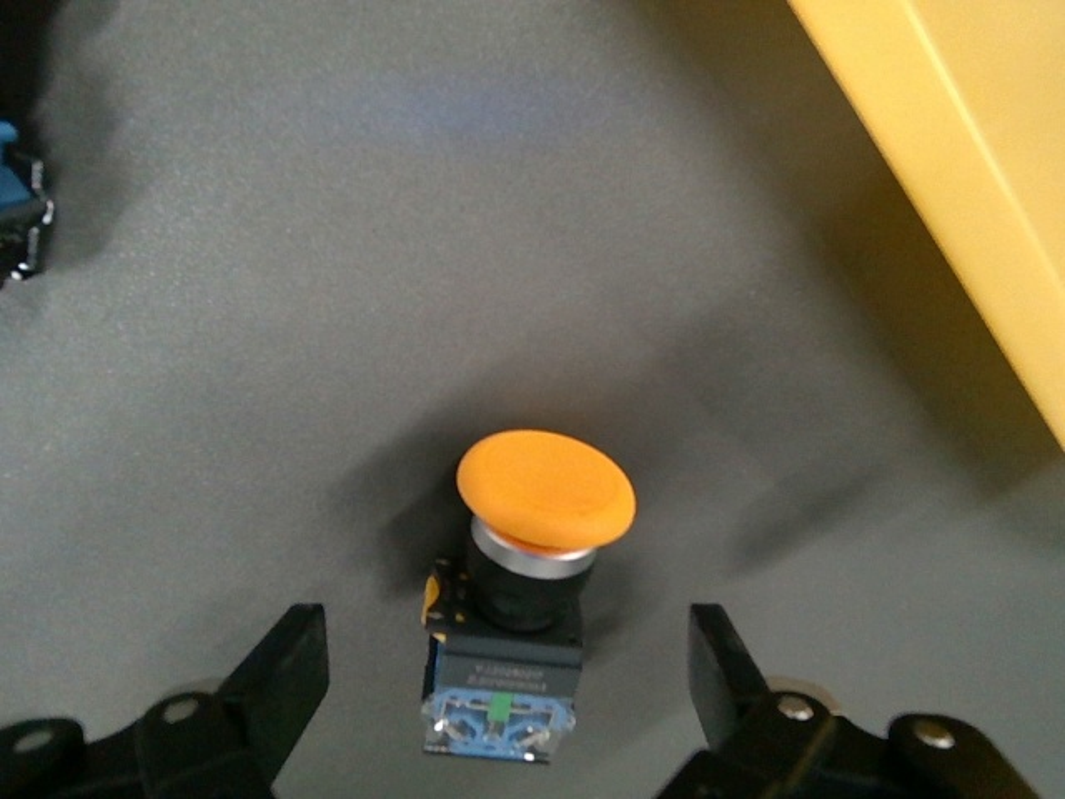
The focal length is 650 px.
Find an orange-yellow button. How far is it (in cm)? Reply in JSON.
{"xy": [544, 490], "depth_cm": 13.5}
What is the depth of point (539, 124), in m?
0.129
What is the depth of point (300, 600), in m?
0.167
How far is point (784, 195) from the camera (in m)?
0.138
